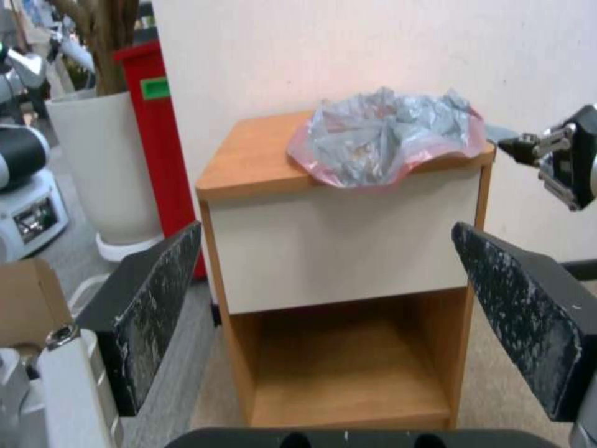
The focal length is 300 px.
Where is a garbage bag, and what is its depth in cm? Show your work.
Location: (364, 140)
Edges: (291, 157), (479, 115)
Size in the image = √((479 - 291)² + (157 - 115)²) = 193 px
Real size ≈ 26.4 cm
Distance = focal length × real size / size in the image = 300 × 26.4 / 193 = 41.0 cm
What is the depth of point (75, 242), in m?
1.409
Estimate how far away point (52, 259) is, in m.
1.325
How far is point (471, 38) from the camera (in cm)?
64.0
